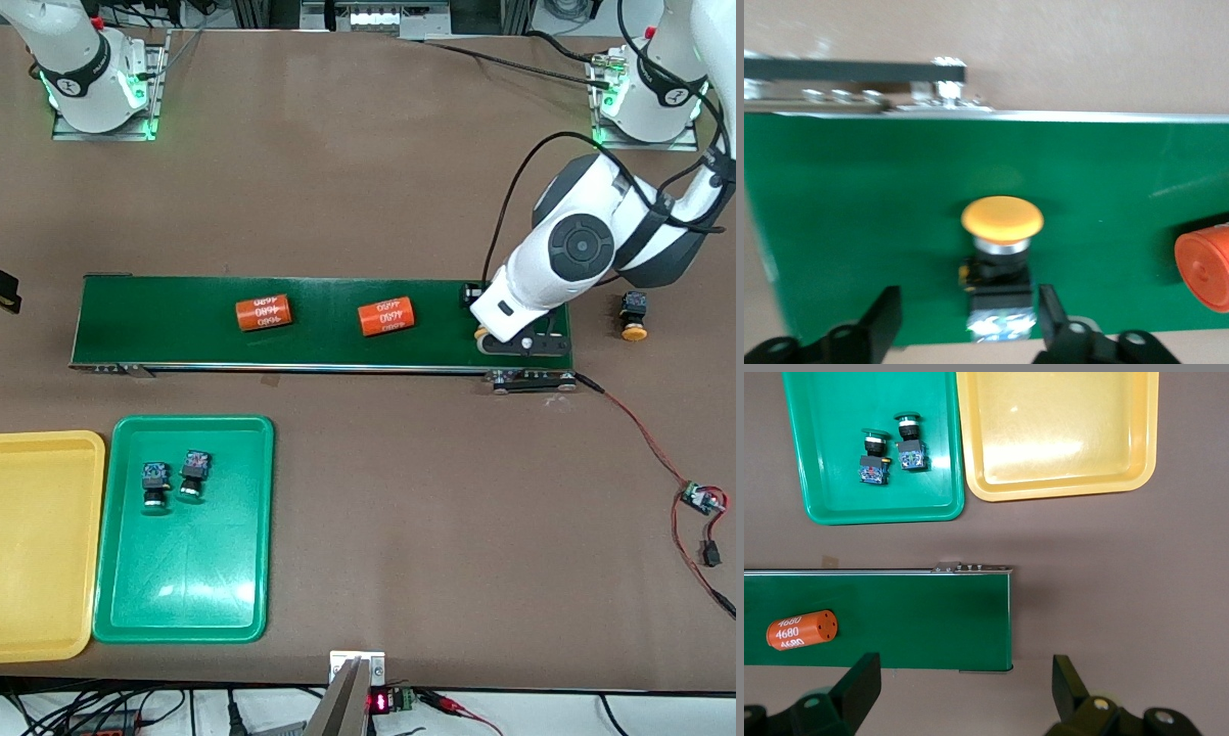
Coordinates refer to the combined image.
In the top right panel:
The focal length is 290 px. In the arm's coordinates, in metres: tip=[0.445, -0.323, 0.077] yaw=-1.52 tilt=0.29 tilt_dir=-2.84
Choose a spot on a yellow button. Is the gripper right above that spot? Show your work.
Yellow button: pixel (1002, 226)
Going straight down, the gripper lands at: (970, 296)
Offset right in the image ≈ 0.018 m
Offset up in the image ≈ 0.044 m
Image right, in the arm's axes = (cos(yaw), sin(yaw)) = (cos(-1.52), sin(-1.52)) = (0.051, -0.999)
Image up, in the arm's axes = (-sin(yaw), cos(yaw)) = (0.999, 0.051)
Move = offset right × image right + offset up × image up = 0.018 × (0.051, -0.999) + 0.044 × (0.999, 0.051) = (0.045, -0.016) m
New position = tip + move = (0.445, -0.323) + (0.045, -0.016) = (0.490, -0.339) m
Length of the move = √(0.045² + (-0.016)²) = 0.048 m
Lined up (within 0.02 m)? 0.048 ≥ 0.02, so no
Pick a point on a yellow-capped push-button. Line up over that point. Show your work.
Yellow-capped push-button: pixel (1000, 261)
Going straight down, the gripper lands at: (970, 296)
Offset right in the image ≈ 0.017 m
Offset up in the image ≈ 0.022 m
Image right, in the arm's axes = (cos(yaw), sin(yaw)) = (cos(-1.52), sin(-1.52)) = (0.051, -0.999)
Image up, in the arm's axes = (-sin(yaw), cos(yaw)) = (0.999, 0.051)
Move = offset right × image right + offset up × image up = 0.017 × (0.051, -0.999) + 0.022 × (0.999, 0.051) = (0.023, -0.016) m
New position = tip + move = (0.445, -0.323) + (0.023, -0.016) = (0.468, -0.339) m
Length of the move = √(0.023² + (-0.016)²) = 0.028 m
Lined up before the move (within 0.02 m)? 0.028 ≥ 0.02, so no
